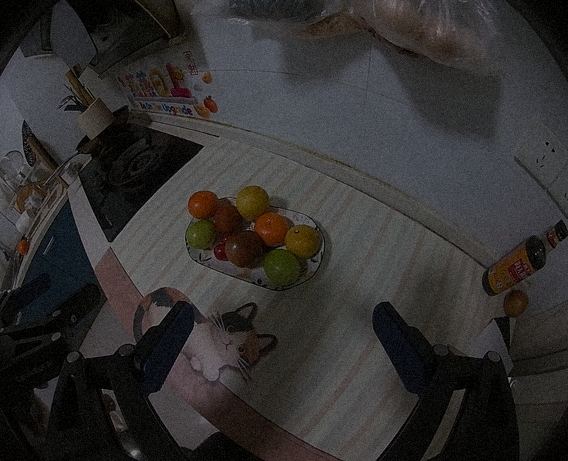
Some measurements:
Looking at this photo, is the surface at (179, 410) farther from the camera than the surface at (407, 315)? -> yes
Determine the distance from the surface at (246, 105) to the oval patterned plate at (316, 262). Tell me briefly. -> They're about 40.8 cm apart.
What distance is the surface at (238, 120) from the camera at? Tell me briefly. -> Approximately 52.8 cm.
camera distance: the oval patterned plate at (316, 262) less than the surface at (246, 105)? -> yes
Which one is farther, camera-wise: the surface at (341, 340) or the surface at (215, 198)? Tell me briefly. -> The surface at (215, 198) sits farther back.
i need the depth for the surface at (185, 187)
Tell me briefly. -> It's 52.3 cm away.
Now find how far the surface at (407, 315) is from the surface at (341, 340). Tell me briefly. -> Roughly 13.1 cm in a straight line.
